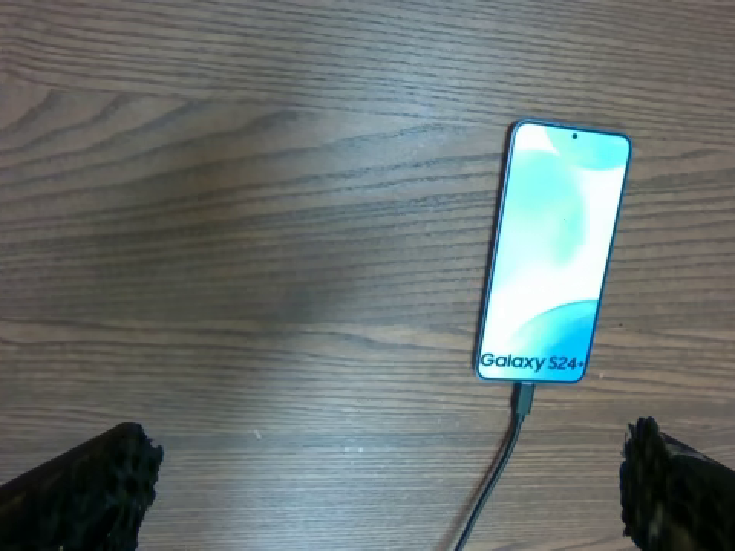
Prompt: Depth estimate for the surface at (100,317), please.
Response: 11.2 inches

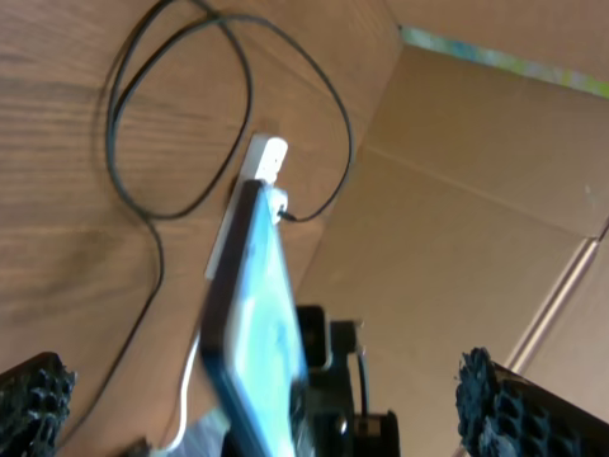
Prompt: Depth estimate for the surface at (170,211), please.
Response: 16.9 inches

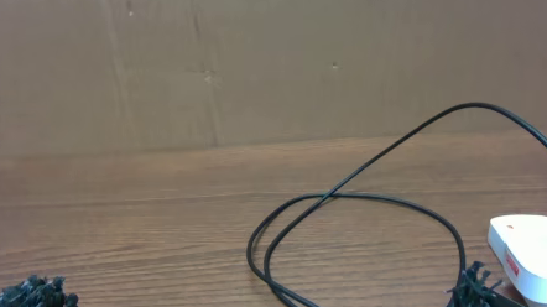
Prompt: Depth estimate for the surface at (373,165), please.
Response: 21.4 inches

